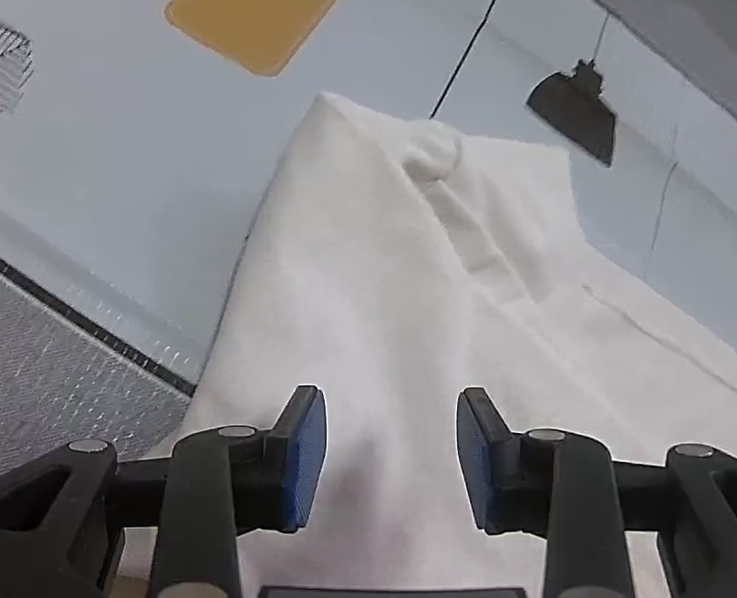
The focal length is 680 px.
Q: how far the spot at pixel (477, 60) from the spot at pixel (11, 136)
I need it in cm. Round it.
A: 23 cm.
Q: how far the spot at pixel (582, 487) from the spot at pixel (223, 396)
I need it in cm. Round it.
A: 16 cm.
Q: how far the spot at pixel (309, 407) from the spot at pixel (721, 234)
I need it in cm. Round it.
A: 33 cm.
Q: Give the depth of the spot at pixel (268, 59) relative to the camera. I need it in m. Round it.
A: 0.28 m.
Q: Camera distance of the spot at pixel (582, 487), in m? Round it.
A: 0.09 m.
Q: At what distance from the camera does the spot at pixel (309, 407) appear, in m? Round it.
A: 0.13 m.
